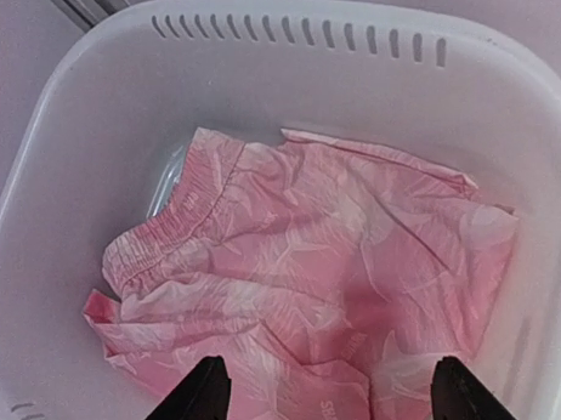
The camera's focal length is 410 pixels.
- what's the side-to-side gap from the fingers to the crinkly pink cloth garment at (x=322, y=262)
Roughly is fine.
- Lining my fingers up with the crinkly pink cloth garment takes a sideways move of 5 mm left.
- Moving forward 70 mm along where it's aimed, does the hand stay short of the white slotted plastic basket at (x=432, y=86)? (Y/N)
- Y
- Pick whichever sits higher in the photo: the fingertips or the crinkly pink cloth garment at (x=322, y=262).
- The crinkly pink cloth garment at (x=322, y=262) is higher in the photo.
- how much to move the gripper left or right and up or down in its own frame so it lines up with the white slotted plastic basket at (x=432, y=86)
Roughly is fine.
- In the end effector's frame, pointing the fingers straight at the white slotted plastic basket at (x=432, y=86) calls for a shift of 53 mm right and 37 mm up.
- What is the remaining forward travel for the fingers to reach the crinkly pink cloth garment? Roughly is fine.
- Depth-wise, along the approach, the crinkly pink cloth garment lies in front of the fingers by 165 mm.
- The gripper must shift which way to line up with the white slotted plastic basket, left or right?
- In this image, the white slotted plastic basket sits on the gripper's right.
